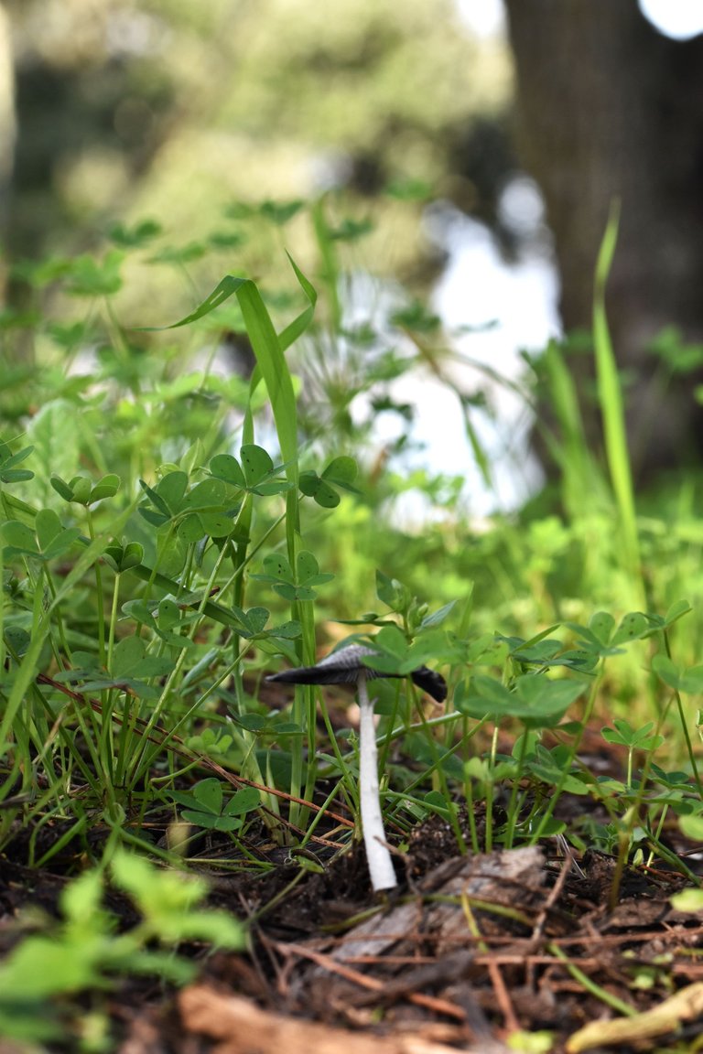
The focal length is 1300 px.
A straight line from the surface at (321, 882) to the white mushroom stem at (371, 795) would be 4.0 centimetres long.
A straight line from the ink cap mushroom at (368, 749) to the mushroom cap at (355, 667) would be 2.9 centimetres long.
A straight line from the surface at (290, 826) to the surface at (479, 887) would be 9.2 centimetres long.
